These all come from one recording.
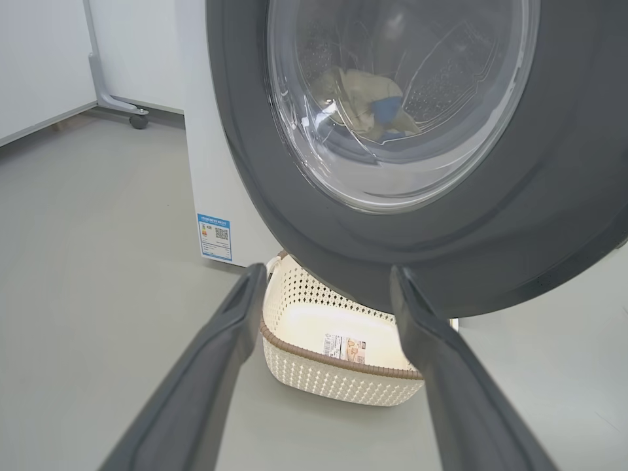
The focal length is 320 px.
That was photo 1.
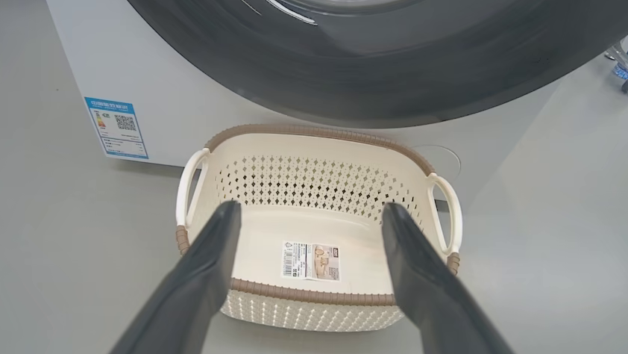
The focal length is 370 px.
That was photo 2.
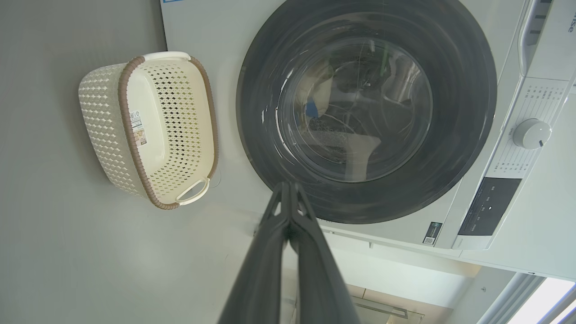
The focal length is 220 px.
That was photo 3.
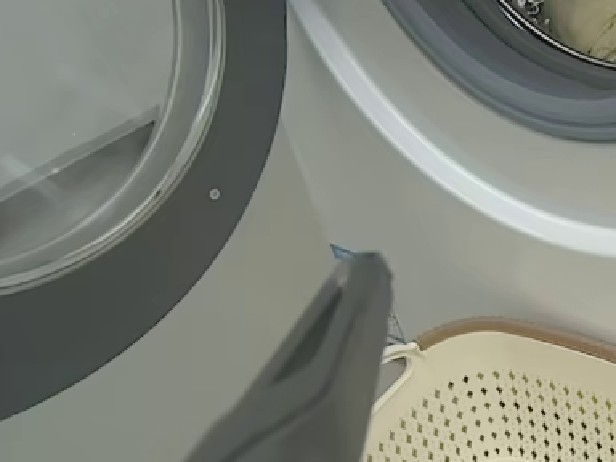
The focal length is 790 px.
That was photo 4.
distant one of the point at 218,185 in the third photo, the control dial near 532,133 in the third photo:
the point at 218,185 in the third photo
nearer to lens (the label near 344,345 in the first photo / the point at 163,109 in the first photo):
the label near 344,345 in the first photo
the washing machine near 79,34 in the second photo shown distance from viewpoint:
39.6 cm
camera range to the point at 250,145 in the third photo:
48.2 cm
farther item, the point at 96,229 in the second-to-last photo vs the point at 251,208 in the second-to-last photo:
the point at 251,208 in the second-to-last photo
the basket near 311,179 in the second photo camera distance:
52.7 cm
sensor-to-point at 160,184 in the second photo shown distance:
57.0 cm
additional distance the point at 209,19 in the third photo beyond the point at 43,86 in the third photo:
10.5 cm
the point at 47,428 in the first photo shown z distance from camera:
44.1 cm
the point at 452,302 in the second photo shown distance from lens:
7.0 cm
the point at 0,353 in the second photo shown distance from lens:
39.2 cm
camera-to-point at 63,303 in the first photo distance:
60.1 cm
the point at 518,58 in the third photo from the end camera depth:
33.8 cm
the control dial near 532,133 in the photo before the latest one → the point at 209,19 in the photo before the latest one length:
64.3 cm
